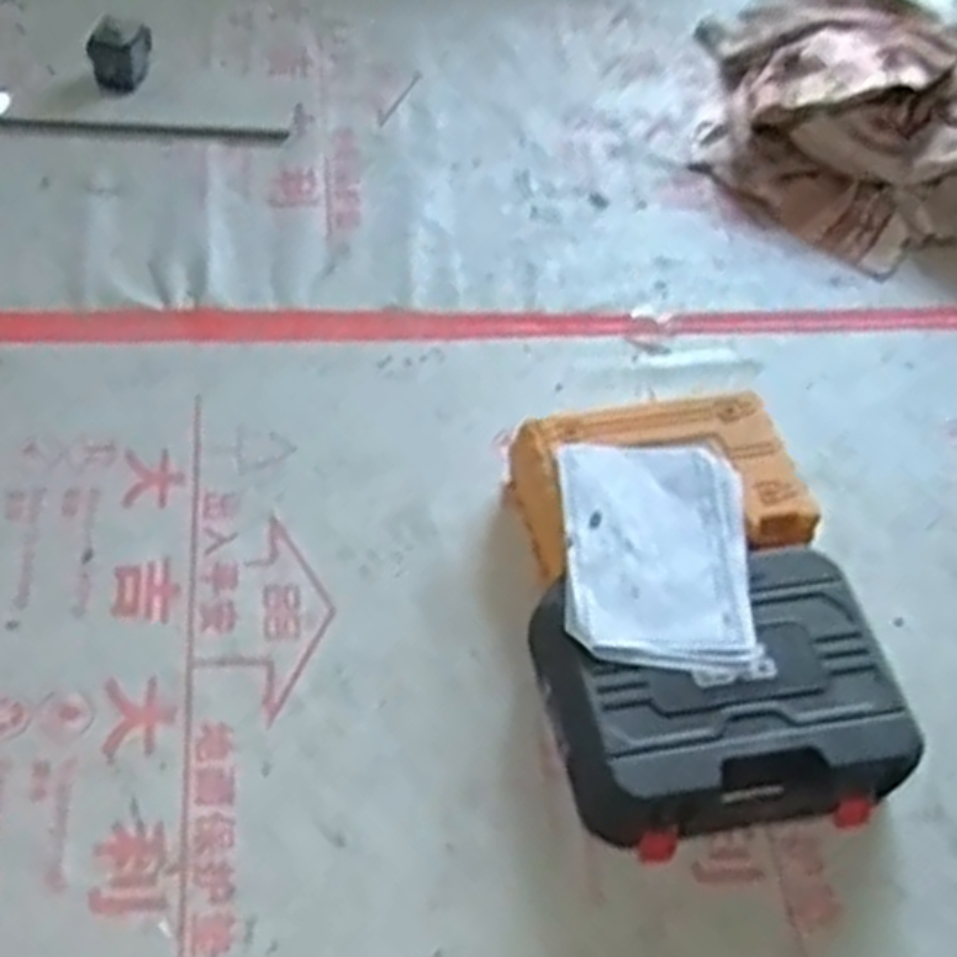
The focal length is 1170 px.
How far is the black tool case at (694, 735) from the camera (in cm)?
139.3
